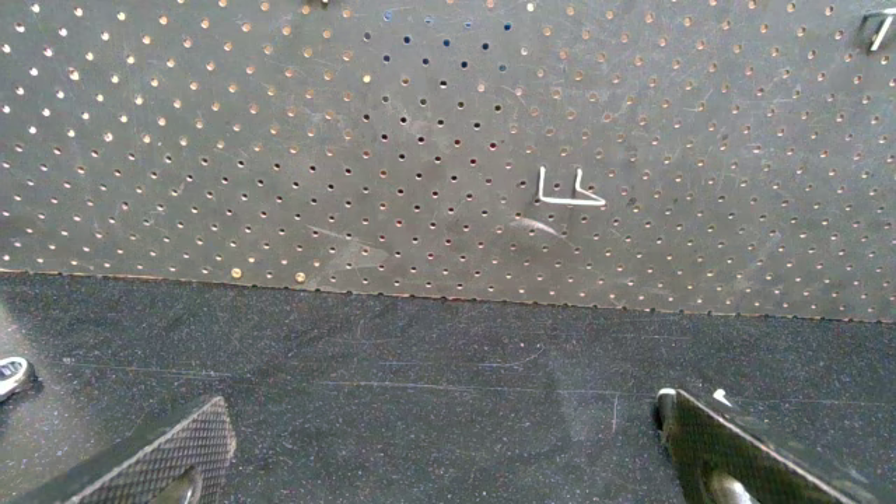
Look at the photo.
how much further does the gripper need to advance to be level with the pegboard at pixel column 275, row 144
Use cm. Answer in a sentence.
For the fingertips to be even with the pegboard at pixel column 275, row 144, the arm must advance 24.7 cm.

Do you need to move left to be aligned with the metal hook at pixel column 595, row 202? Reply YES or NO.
NO

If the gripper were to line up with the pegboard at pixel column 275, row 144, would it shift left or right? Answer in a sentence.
Measured against the claw, the pegboard at pixel column 275, row 144 lies left.

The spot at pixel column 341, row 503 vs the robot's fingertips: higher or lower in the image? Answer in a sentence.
In the image, the spot at pixel column 341, row 503 appears lower than the robot's fingertips.

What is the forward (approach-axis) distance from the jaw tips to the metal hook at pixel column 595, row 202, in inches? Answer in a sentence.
In the gripper's forward direction, the gap from the tips to the metal hook at pixel column 595, row 202 measures 9.9 in.

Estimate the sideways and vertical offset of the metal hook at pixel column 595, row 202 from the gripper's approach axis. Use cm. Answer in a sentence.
To line the gripper up with the metal hook at pixel column 595, row 202 in its own frame, it should move 10.0 cm right and 4.2 cm down.

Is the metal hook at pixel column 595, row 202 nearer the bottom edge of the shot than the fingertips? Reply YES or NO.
NO.

